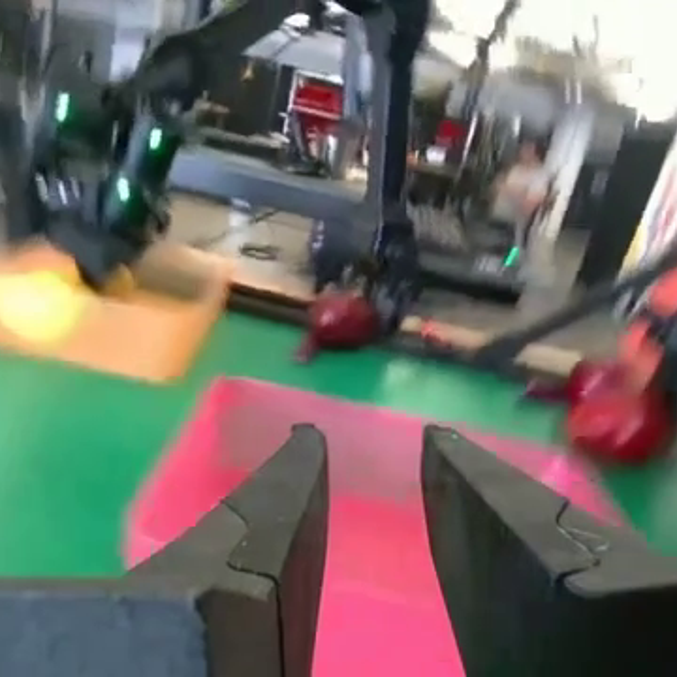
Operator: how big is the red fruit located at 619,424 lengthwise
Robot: Approximately 4.0 inches
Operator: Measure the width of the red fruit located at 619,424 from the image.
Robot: Approximately 2.8 inches
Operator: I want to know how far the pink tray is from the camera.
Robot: Approximately 10.6 inches
